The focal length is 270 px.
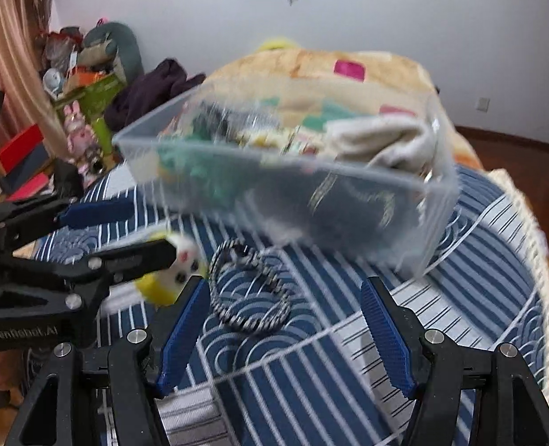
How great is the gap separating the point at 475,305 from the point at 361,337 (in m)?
0.078

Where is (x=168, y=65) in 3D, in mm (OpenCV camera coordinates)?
(-350, -507, 736)

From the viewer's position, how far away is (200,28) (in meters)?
1.238

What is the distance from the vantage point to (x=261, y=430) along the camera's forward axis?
106mm

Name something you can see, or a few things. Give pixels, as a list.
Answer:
- bracelet (249,289)

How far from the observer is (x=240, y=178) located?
0.165 metres

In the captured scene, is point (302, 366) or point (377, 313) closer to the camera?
point (377, 313)

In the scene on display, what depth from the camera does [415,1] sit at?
2.999 ft

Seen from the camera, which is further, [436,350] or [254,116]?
[254,116]

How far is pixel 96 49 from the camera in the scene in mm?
1190

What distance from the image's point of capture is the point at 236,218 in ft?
0.652

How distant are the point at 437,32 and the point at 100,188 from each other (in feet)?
5.269

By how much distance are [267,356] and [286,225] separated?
0.084 metres

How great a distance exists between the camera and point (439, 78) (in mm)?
1186

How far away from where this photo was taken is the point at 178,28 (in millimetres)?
1241

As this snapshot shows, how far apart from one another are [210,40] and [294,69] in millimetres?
997

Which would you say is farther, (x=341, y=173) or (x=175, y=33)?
(x=175, y=33)

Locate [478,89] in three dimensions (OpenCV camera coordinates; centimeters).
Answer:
(120.0, -78.0, 114.7)
